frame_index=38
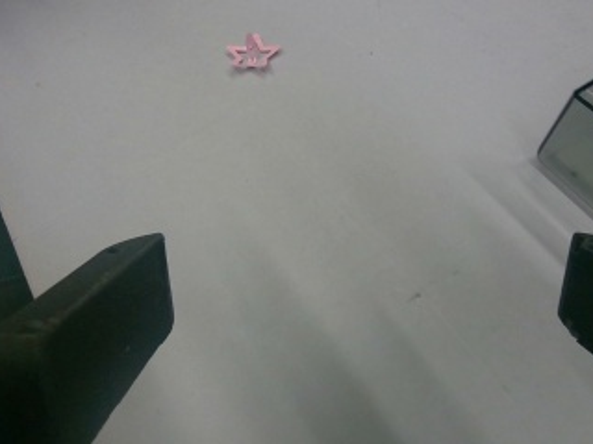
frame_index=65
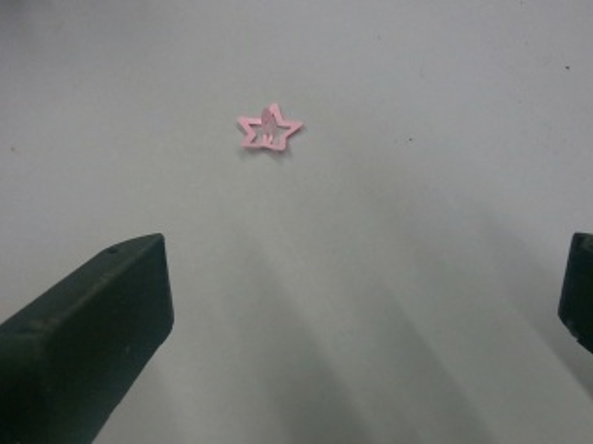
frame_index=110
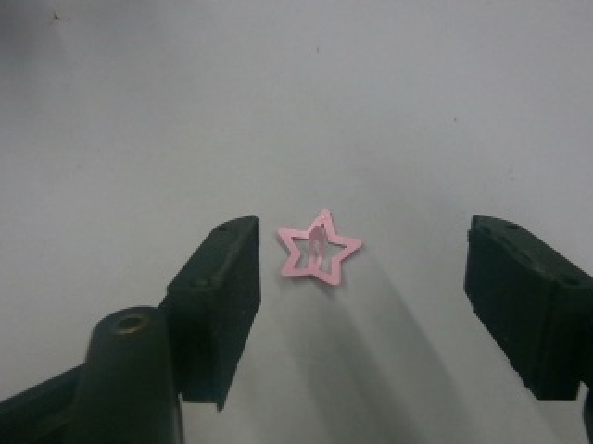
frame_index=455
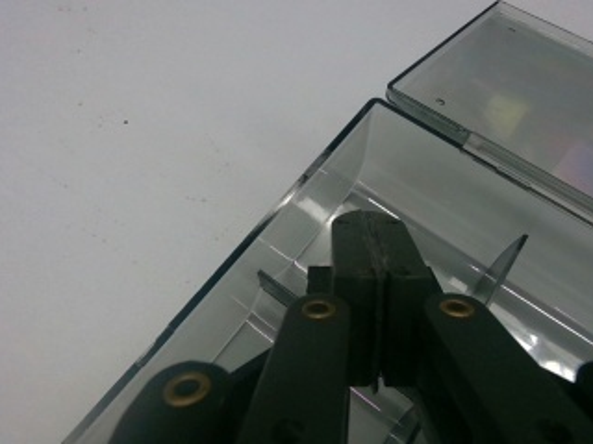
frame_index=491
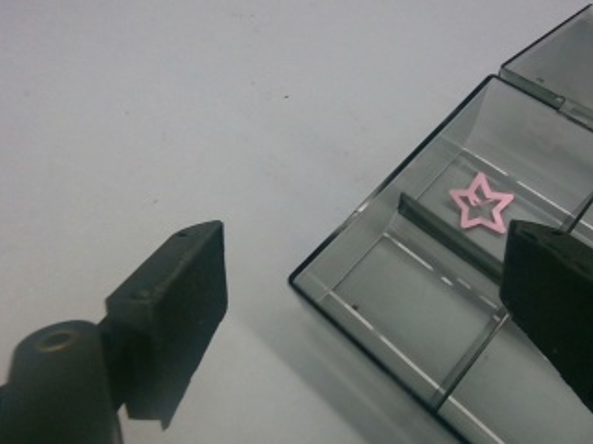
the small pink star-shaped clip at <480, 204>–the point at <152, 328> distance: 16.3 cm.
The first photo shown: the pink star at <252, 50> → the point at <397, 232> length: 13.0 cm.
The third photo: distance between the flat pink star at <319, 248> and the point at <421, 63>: 9.9 cm.
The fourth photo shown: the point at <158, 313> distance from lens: 14.4 cm.
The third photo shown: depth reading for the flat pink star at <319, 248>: 13.7 cm.
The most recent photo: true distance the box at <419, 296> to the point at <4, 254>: 20.3 cm.
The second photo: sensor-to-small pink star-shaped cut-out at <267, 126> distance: 18.4 cm.
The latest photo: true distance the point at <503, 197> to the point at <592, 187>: 3.9 cm.
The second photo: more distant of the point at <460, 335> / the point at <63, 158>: The point at <63, 158>.
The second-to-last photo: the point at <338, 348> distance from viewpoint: 6.3 cm.
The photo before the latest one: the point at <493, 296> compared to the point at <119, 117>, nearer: The point at <493, 296>.
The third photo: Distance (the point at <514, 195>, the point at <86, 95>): 18.1 cm.
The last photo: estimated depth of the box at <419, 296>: 17.0 cm.
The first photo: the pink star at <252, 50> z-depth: 22.1 cm.
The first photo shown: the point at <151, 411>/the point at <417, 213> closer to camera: The point at <151, 411>.
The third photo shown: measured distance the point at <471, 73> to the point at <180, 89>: 12.6 cm.
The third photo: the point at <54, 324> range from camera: 13.4 cm.
